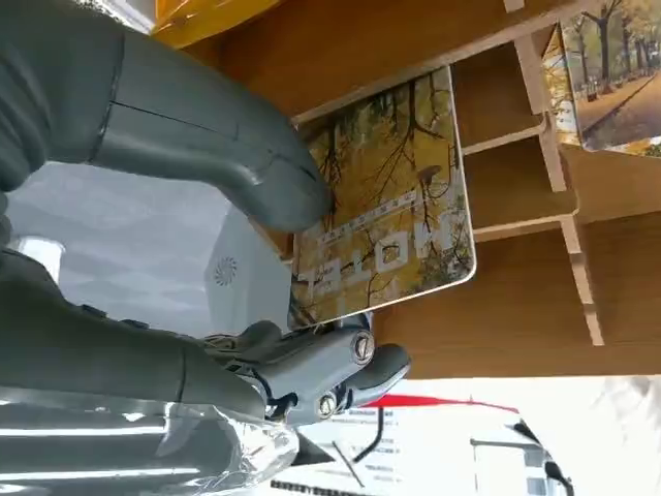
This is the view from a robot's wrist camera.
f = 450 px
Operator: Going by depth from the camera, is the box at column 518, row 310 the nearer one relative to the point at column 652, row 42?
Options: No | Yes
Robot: No
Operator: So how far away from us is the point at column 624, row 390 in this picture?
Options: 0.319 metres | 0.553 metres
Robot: 0.553 metres
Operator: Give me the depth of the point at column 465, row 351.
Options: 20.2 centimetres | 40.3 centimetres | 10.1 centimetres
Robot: 20.2 centimetres
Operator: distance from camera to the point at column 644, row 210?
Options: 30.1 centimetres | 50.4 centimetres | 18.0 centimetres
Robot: 18.0 centimetres
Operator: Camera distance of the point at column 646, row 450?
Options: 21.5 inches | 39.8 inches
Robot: 21.5 inches
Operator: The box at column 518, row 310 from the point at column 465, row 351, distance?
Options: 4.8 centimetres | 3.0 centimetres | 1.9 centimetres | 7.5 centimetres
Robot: 3.0 centimetres
